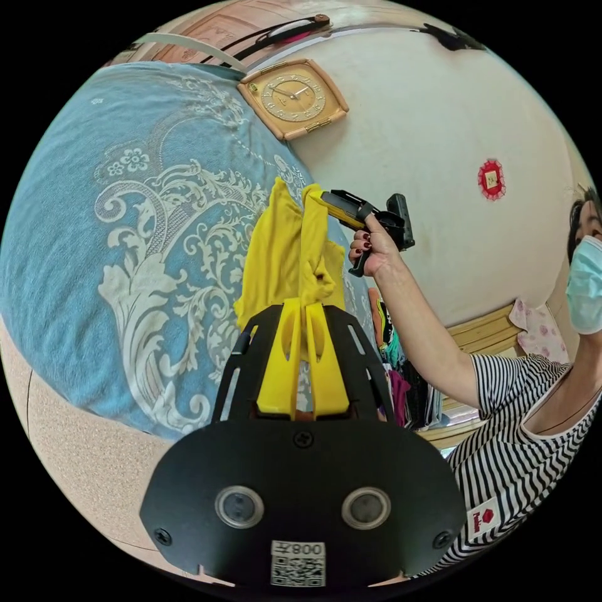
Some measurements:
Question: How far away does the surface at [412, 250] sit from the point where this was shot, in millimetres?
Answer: roughly 1044 mm

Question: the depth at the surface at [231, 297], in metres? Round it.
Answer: roughly 0.19 m

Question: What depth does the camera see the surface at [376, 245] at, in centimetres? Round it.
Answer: roughly 27 cm

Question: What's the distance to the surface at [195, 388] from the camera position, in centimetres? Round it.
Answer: roughly 12 cm

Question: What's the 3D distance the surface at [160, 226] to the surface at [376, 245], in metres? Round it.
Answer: roughly 0.30 m

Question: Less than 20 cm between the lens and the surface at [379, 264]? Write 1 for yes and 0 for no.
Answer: 0

